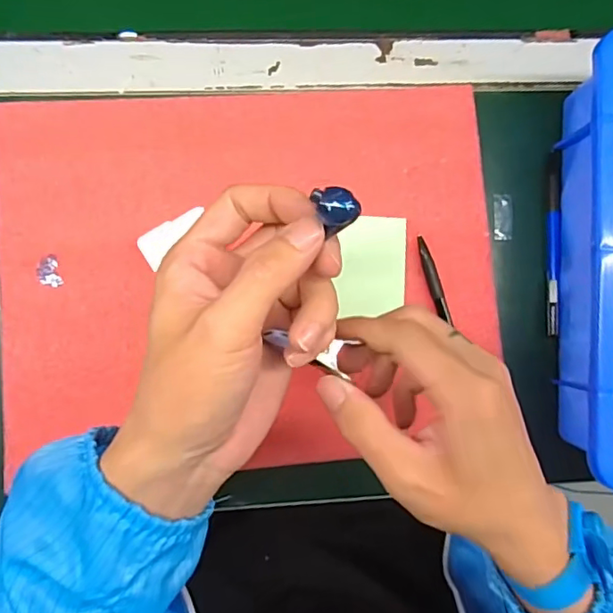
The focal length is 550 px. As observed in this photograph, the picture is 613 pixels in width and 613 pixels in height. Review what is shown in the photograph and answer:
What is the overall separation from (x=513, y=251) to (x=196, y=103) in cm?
27.3

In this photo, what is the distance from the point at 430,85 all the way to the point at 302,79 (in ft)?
0.321

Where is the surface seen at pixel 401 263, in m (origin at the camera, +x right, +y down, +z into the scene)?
(0.068, -0.031, 0.386)

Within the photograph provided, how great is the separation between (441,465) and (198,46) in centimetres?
33.6

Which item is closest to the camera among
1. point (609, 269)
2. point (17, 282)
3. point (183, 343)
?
point (183, 343)

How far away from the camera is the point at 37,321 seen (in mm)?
377

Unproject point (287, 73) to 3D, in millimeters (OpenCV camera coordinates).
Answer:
(-14, -177, 406)

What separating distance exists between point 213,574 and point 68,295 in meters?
0.230

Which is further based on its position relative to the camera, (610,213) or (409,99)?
(409,99)

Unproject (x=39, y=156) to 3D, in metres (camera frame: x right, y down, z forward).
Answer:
(-0.185, -0.105, 0.379)

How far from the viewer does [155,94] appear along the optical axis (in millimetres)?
393

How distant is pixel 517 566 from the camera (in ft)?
0.873

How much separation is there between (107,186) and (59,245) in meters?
0.053

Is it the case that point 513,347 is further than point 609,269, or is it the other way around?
point 513,347

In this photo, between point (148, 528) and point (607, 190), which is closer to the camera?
point (148, 528)

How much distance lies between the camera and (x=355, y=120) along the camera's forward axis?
395 mm

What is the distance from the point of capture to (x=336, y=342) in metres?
0.270

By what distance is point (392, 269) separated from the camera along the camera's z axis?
38.4 cm

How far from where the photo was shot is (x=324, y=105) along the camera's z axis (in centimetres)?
39.4

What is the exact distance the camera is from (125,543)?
249 millimetres

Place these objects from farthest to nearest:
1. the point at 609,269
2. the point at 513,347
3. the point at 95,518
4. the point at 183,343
the point at 513,347 → the point at 609,269 → the point at 95,518 → the point at 183,343

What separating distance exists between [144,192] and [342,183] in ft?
0.467

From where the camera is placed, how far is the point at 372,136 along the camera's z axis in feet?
1.297
